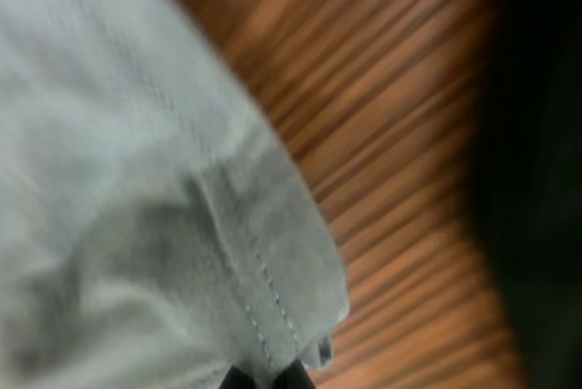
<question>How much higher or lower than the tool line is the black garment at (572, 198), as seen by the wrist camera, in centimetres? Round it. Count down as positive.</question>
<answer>-3</answer>
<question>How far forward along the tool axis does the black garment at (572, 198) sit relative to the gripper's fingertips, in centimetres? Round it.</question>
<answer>2</answer>
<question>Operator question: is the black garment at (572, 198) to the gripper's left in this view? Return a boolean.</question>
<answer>false</answer>
